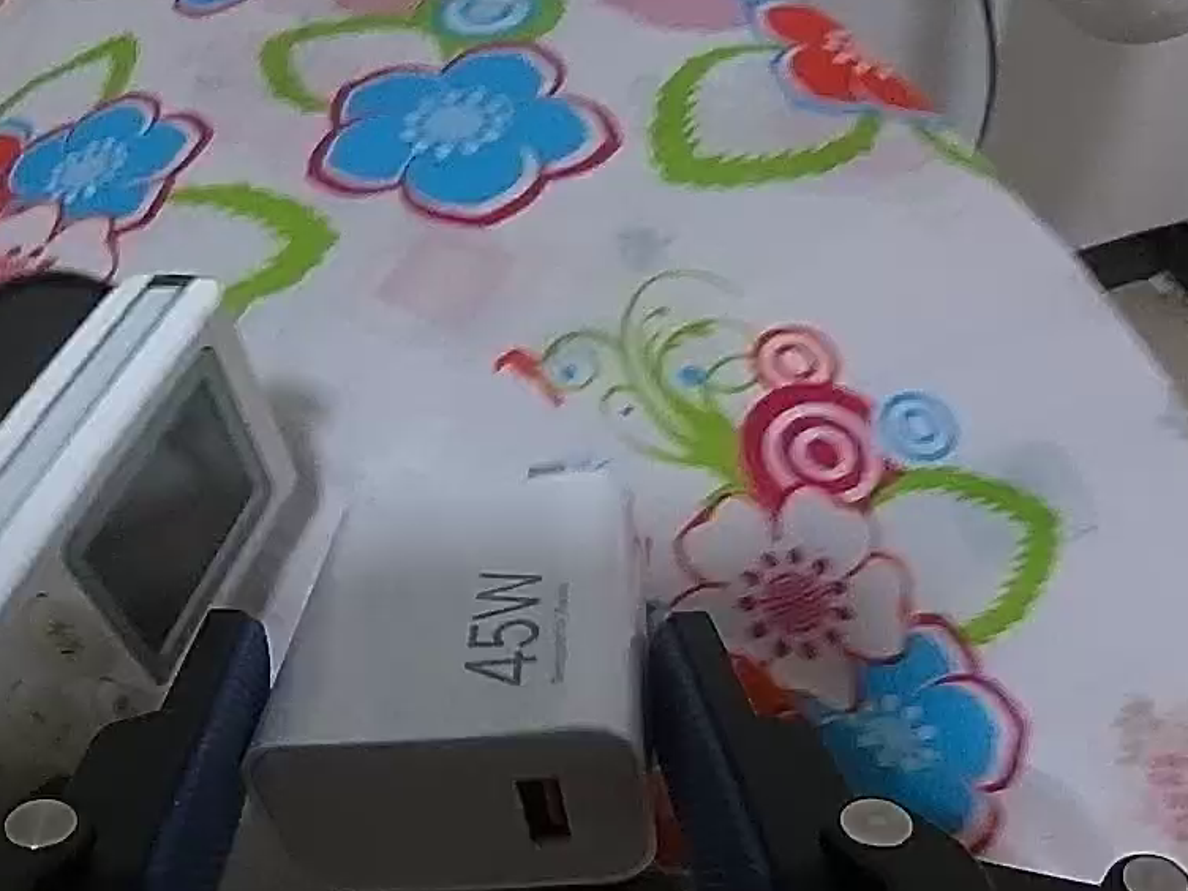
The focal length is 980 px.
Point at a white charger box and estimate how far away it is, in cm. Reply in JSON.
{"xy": [452, 724], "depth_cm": 9.9}
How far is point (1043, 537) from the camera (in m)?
0.152
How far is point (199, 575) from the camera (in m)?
0.145
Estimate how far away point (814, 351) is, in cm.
18.9
